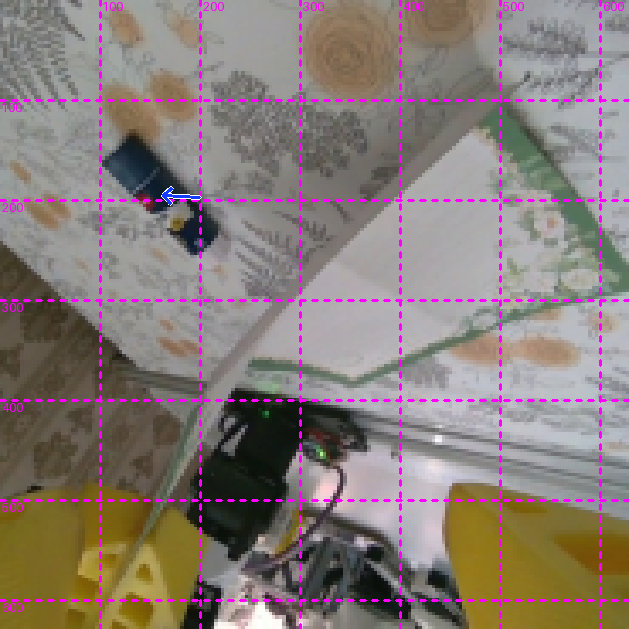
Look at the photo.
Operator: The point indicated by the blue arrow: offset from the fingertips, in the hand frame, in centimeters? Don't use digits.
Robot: left six centimetres; up zero centimetres; forward twenty-five centimetres
